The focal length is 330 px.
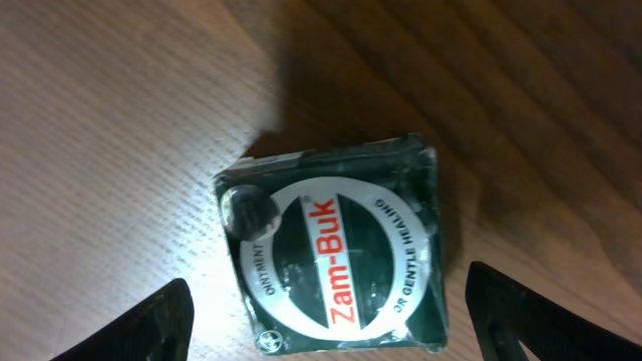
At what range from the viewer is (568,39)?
0.10 m

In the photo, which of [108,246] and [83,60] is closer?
[83,60]

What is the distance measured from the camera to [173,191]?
4.82 inches

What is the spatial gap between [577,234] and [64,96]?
18.7cm

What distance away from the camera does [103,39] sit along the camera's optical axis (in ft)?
0.36

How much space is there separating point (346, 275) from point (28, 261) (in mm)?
141

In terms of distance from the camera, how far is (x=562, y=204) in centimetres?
10.9

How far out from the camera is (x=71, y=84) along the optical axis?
0.11m

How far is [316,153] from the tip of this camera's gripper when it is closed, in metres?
0.04

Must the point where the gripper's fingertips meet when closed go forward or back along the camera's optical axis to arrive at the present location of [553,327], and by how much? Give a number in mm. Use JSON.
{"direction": "back", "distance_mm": 33}

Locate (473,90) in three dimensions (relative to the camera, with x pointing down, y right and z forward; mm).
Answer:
(-28, 49, 102)

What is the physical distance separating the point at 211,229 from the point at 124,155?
0.04 meters

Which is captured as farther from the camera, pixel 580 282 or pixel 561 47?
pixel 580 282

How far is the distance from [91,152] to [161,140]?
1.14 inches

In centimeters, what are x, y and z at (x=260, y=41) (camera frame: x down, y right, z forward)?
(-4.4, -1.8, 10.4)

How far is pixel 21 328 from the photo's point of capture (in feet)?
0.49

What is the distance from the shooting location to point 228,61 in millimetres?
107

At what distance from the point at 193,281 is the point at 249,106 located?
7.6 cm

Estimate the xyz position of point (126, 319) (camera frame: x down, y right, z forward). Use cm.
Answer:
(3.0, -4.1, 6.9)

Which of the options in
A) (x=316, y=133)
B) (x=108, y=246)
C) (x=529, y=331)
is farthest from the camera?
(x=108, y=246)

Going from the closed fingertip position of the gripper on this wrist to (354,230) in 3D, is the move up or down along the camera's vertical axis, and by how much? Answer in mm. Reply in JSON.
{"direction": "up", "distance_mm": 21}

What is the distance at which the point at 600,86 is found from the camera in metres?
0.10

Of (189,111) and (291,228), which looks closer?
(291,228)

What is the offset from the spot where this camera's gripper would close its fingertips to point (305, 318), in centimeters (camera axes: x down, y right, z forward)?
(0.8, -0.4, 0.5)

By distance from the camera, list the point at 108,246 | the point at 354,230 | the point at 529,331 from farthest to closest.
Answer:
the point at 108,246
the point at 354,230
the point at 529,331

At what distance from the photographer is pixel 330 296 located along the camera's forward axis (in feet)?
0.32

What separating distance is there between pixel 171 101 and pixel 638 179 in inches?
6.19
